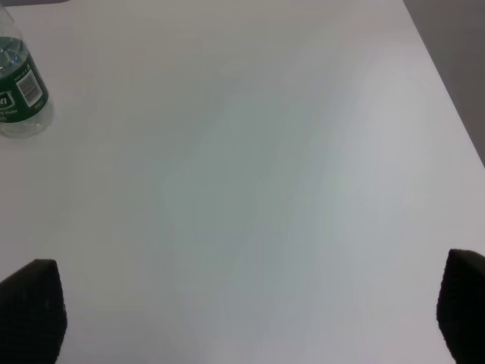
claw tip to the bottle located at x=19, y=91 distance: 343mm
